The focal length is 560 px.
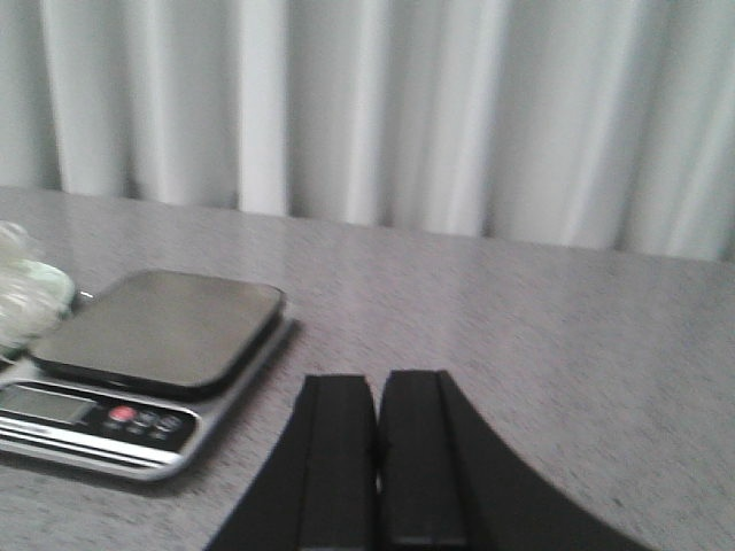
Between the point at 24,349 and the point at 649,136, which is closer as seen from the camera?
the point at 24,349

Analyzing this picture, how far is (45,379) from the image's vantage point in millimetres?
362

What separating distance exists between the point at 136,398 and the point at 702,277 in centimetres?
58.5

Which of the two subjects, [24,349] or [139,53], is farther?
[139,53]

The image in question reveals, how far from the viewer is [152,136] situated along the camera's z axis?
0.77m

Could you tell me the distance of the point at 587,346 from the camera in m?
0.48

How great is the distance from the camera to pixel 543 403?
40.5cm

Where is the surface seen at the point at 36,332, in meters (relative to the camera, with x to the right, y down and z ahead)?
(-0.227, 0.048, 0.395)

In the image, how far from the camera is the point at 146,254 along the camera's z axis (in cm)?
61.0

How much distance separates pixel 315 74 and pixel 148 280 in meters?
0.36

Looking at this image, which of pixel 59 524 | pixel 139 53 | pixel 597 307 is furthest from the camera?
pixel 139 53

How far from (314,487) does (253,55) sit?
2.214 ft

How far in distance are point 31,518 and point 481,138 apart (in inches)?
22.29

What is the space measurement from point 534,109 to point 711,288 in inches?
10.87

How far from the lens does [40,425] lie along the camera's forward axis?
32.5 cm

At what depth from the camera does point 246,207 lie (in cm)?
76.5

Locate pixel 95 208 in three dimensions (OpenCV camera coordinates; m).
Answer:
(-0.344, -0.069, 0.731)

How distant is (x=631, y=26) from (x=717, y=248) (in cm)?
29.0

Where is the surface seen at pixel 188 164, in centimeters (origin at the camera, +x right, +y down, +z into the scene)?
(-23.4, -13.0, 75.8)

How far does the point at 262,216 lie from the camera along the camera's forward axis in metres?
0.74

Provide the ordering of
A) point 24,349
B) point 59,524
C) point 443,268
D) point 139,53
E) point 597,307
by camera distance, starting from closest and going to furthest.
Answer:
point 59,524, point 24,349, point 597,307, point 443,268, point 139,53

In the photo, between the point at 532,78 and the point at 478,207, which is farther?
the point at 478,207

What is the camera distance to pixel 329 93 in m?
0.71
